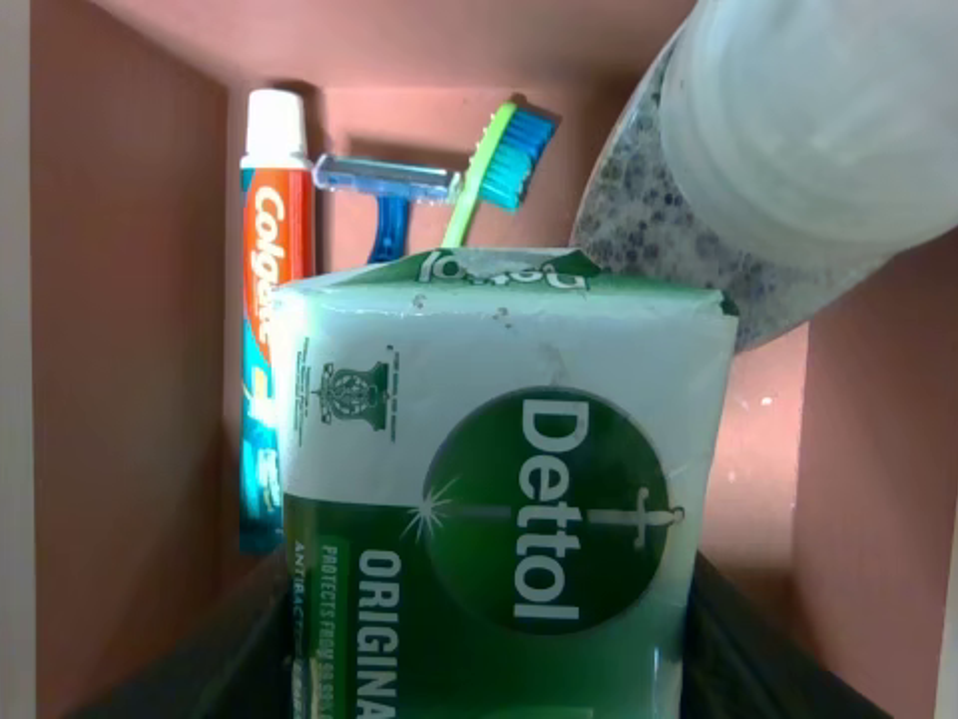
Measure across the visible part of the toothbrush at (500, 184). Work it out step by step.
Actual size ≈ 1.7 cm
Opposite edges: (469, 170), (522, 195)
Apparent size = √((522 - 469)² + (195 - 170)²) = 59 px
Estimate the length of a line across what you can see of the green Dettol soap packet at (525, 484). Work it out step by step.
Actual size ≈ 4.7 cm
Opposite edges: (286, 484), (703, 484)
Apparent size = 703 - 286 = 417 px
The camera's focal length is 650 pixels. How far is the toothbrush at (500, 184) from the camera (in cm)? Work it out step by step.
Depth = focal length × actual size / apparent size = 650 × 1.7 / 59 = 18.7 cm
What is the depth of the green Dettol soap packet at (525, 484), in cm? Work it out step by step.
Depth = focal length × actual size / apparent size = 650 × 4.7 / 417 = 7.3 cm
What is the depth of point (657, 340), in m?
0.071
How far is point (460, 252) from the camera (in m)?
0.081
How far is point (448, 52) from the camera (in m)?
0.173
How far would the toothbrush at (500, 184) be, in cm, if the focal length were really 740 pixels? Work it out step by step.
Depth = focal length × actual size / apparent size = 740 × 1.7 / 59 = 21.3 cm
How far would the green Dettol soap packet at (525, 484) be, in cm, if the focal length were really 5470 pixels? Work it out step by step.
Depth = focal length × actual size / apparent size = 5470 × 4.7 / 417 = 61.7 cm
